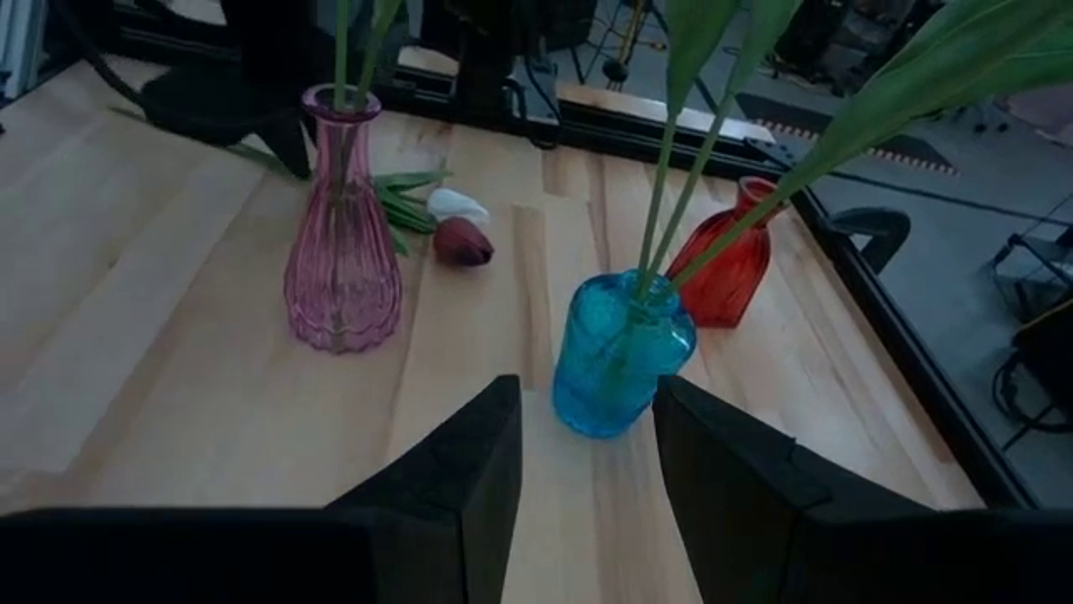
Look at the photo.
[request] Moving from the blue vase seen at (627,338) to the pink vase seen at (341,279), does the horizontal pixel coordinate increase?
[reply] No
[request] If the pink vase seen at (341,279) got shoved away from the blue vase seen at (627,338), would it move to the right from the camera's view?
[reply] No
